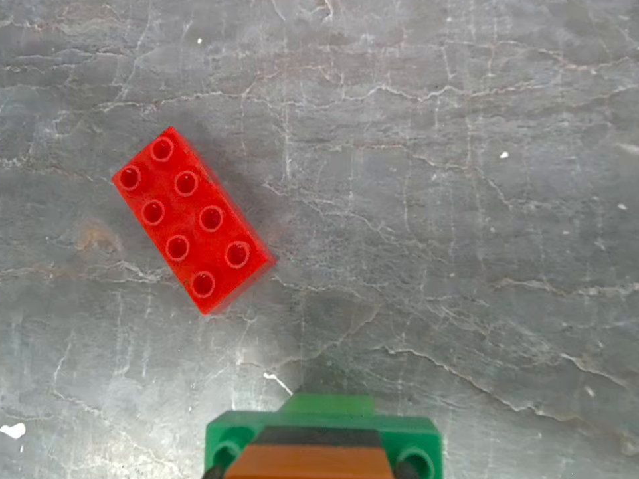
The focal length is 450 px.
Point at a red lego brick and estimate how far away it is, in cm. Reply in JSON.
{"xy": [208, 243], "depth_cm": 16.9}
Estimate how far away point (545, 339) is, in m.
0.17
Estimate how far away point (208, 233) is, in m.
0.17
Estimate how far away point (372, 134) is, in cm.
18.5
